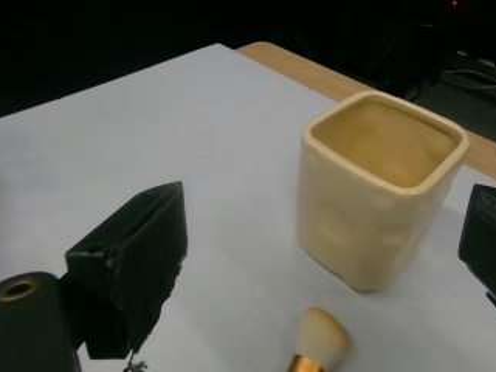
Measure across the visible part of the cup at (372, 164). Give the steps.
Physical span ~ 12.8 cm
Endpoints: (322, 263), (405, 102)
Span in pixels = sqrt((405 - 322)**2 + (263 - 102)**2) = 181 px
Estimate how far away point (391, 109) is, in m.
0.233
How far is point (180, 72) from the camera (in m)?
0.479
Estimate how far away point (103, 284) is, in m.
0.062
